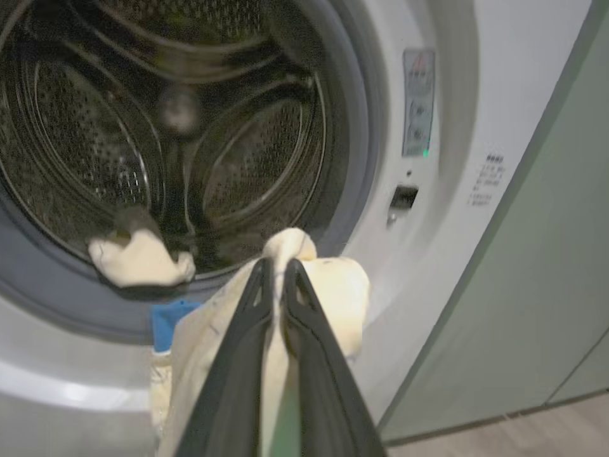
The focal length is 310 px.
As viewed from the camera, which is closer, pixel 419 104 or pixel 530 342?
pixel 419 104

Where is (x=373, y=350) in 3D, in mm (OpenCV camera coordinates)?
(78, 141, 367)

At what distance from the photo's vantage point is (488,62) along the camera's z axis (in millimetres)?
228

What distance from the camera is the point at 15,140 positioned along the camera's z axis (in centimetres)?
23.6

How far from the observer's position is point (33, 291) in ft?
0.784

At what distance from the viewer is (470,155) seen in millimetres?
265

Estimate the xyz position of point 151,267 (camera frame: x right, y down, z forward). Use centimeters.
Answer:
(-16.0, 4.1, 31.1)

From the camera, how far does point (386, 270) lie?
32.9 centimetres

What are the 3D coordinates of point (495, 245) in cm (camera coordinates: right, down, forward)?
(19.8, 1.8, 33.7)

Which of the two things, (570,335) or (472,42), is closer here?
(472,42)

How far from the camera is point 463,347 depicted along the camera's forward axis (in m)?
0.425

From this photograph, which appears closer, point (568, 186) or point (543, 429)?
point (568, 186)

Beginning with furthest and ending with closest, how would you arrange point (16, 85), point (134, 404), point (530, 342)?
point (530, 342)
point (134, 404)
point (16, 85)

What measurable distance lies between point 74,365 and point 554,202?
1.670 ft

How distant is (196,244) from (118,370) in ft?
0.496

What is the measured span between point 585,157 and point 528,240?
0.098m

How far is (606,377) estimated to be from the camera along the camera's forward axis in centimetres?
70.8

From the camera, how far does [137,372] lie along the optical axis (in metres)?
0.307

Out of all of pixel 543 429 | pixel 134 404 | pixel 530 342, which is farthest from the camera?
pixel 543 429

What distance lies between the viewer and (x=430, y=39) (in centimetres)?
22.3

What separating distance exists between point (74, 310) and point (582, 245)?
0.563 metres

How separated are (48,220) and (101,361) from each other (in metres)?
0.150

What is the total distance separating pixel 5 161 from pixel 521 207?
47.5 centimetres
